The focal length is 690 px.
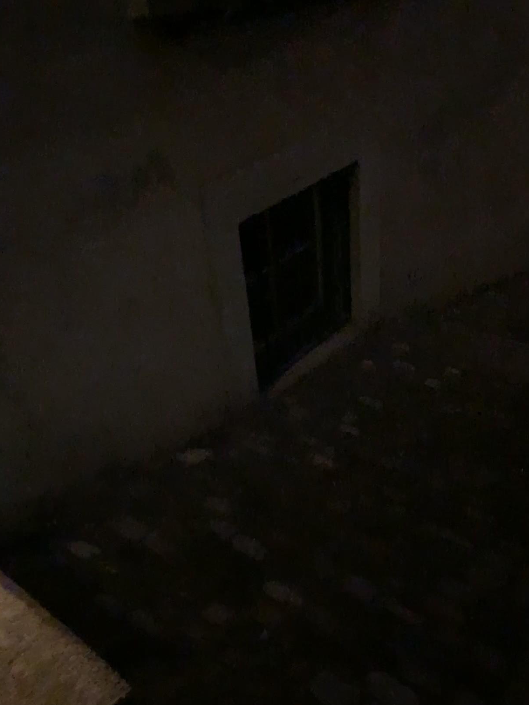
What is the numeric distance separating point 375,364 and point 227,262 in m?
0.95

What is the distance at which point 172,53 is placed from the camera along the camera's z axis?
1.86 m

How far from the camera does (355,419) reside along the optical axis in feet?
8.34

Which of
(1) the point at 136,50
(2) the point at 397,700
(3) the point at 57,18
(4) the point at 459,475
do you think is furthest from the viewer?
(4) the point at 459,475

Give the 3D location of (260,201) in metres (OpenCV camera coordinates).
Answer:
(-0.01, -0.52, 2.38)

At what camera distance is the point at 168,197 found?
2.01m

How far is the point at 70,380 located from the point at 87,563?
478mm

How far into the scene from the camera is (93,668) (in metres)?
1.38

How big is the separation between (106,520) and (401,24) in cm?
218

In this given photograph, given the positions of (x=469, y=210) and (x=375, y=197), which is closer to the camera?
(x=375, y=197)

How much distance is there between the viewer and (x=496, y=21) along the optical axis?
130 inches

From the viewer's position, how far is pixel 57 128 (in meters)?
1.63

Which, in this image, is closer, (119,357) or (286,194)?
(119,357)

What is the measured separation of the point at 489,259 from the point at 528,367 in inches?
48.8

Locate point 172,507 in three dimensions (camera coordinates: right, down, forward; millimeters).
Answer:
(-267, 451, 2022)

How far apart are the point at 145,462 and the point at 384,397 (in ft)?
3.27

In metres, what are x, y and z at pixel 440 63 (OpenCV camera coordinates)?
(0.78, -1.28, 3.03)

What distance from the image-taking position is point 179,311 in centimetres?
217

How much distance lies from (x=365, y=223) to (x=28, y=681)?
2198 mm

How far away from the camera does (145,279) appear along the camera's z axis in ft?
6.61

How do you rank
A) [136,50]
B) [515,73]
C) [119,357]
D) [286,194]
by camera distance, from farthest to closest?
[515,73] → [286,194] → [119,357] → [136,50]

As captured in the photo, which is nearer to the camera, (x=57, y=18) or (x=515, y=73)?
(x=57, y=18)

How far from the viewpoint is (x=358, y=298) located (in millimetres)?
3157
